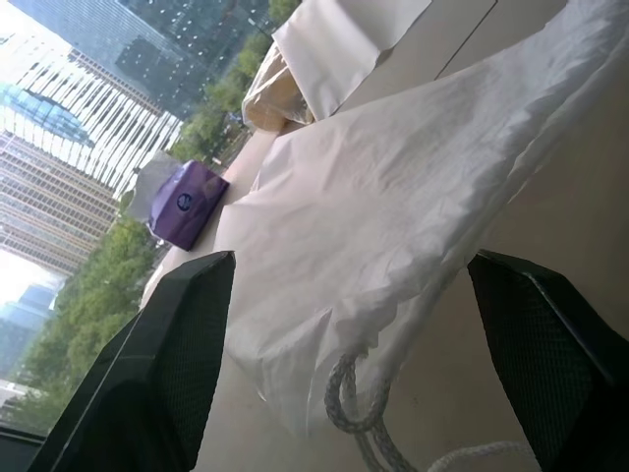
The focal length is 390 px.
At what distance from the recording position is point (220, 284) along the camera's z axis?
90 mm

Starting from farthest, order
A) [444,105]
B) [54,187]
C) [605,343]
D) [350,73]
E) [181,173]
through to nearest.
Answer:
[54,187]
[181,173]
[350,73]
[444,105]
[605,343]

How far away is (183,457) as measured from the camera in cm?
6.7

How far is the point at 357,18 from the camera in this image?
365 mm

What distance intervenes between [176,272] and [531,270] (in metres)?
0.071

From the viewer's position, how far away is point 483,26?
0.232m

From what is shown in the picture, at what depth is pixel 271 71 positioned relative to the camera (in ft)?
1.430

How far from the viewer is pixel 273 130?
48.6cm

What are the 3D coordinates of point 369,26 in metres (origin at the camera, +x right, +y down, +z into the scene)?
(0.050, -0.193, 0.354)

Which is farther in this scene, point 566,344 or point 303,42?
point 303,42

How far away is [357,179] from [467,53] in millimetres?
103

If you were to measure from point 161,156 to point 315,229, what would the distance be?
43.1cm

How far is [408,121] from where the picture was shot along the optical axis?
207mm

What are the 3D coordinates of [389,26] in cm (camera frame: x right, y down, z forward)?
(6.6, -18.6, 34.0)

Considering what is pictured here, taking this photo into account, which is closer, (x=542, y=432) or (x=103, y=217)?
(x=542, y=432)

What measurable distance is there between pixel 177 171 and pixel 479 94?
45.7 centimetres

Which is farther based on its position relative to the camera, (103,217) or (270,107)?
(103,217)

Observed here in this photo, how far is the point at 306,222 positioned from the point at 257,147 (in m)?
0.325

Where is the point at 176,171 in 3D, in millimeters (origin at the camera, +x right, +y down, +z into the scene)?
(-195, -92, 549)

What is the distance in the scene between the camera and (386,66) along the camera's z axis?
12.61 inches

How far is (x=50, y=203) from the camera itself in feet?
3.597

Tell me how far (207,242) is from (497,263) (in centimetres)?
44.0

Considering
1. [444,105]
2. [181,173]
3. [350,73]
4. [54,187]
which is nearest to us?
[444,105]
